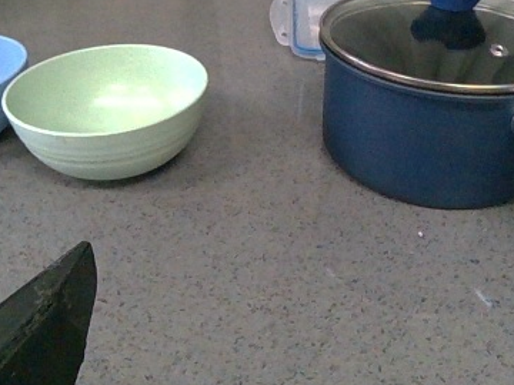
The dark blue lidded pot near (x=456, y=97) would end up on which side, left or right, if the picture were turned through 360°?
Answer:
right
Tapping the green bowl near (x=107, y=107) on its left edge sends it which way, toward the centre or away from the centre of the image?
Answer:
toward the centre
